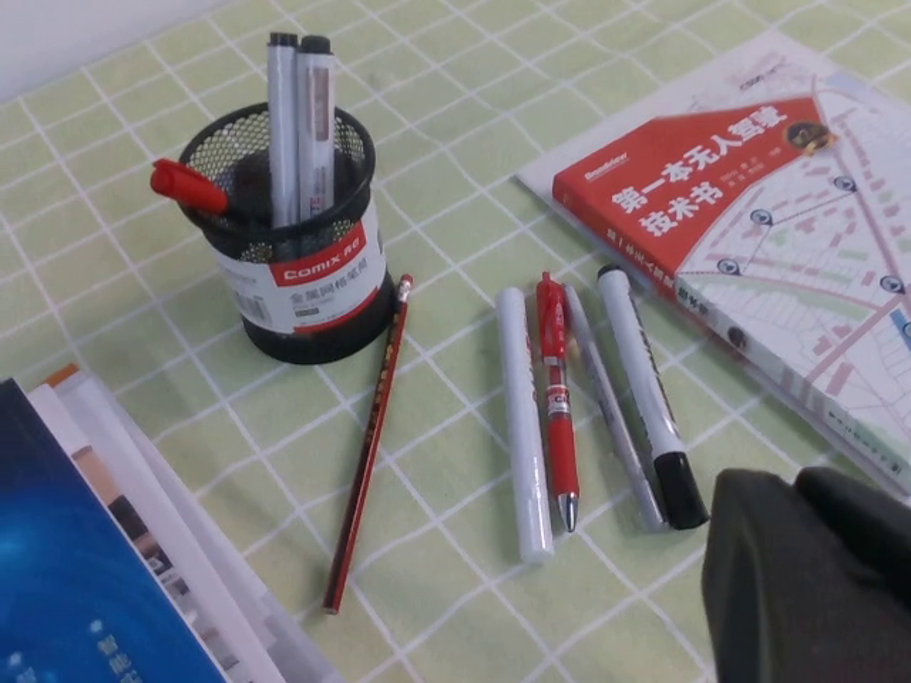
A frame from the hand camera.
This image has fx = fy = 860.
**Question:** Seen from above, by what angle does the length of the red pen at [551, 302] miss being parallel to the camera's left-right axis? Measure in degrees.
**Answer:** 90

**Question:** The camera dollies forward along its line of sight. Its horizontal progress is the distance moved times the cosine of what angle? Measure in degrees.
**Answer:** 53

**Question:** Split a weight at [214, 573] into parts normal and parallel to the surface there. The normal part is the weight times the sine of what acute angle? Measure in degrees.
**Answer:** 51

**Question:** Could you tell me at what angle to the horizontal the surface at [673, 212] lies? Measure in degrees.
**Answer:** 1

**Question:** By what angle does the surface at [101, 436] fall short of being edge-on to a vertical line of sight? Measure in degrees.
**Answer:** 74

